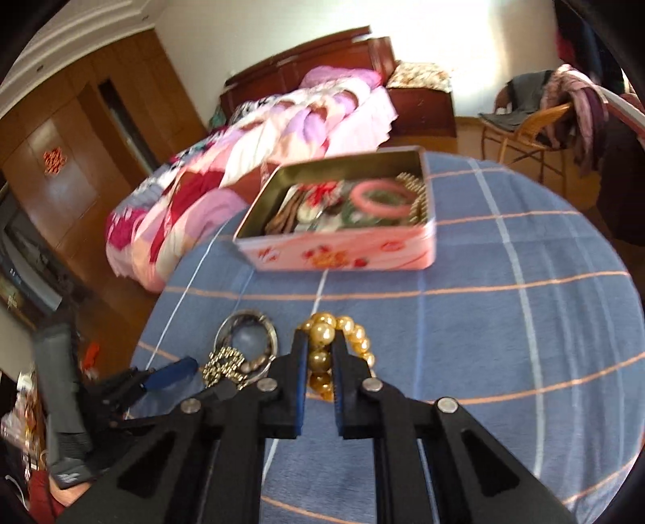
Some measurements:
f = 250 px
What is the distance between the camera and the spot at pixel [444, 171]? 273 millimeters.
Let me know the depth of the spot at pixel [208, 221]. 571 millimeters.
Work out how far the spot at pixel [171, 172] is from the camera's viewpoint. 1093 millimeters.
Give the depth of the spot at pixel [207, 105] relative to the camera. 2574 millimeters.
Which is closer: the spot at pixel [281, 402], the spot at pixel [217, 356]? The spot at pixel [281, 402].
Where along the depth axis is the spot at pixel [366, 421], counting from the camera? 66 millimeters.
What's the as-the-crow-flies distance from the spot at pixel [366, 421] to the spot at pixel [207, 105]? 3767 millimeters.
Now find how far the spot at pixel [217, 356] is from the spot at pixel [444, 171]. 338 millimeters.
